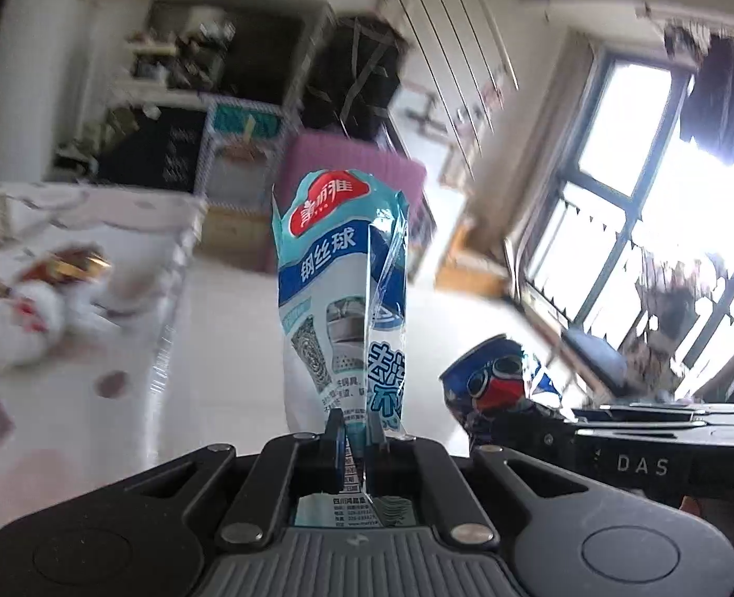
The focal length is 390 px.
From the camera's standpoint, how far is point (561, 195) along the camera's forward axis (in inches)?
102.50

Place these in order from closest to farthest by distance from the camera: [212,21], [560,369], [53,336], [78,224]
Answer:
[53,336], [78,224], [212,21], [560,369]

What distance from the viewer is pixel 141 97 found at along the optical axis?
1608mm

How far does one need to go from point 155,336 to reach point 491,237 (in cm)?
287.4

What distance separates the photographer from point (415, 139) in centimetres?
202.9

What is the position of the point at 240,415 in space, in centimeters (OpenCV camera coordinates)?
(-39.7, 36.5, 114.5)

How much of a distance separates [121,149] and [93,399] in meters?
2.09

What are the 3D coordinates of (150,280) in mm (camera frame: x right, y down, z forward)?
(-215, -21, 348)

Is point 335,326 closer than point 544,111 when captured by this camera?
Yes

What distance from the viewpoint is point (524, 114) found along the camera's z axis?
98.39 inches

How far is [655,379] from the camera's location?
45.14 inches

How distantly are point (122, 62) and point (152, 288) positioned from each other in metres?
2.03

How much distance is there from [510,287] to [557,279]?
366 millimetres

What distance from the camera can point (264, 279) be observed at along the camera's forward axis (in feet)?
6.23

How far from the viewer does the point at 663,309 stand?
1145mm

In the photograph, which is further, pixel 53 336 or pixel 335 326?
pixel 53 336

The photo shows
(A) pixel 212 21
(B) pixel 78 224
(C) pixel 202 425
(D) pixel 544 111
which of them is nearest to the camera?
(B) pixel 78 224

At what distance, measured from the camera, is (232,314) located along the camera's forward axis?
1.58 metres

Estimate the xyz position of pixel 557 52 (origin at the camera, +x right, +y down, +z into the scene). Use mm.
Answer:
(1428, -1875, 2257)

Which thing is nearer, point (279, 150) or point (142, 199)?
point (142, 199)

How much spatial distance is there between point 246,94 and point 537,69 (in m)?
2.04

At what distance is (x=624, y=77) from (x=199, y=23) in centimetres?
272.8

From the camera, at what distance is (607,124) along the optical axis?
2.22m
